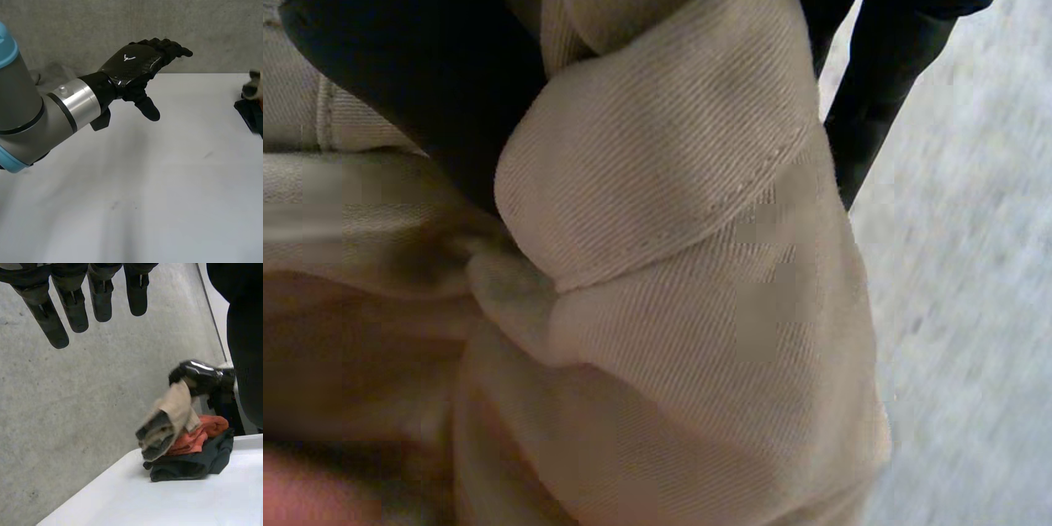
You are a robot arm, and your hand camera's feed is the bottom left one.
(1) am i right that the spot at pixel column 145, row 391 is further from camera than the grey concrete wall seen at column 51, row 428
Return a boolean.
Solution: true
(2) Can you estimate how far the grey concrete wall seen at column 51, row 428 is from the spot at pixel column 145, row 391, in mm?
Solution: Looks like 559 millimetres.
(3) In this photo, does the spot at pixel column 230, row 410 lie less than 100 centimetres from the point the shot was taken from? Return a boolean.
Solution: false
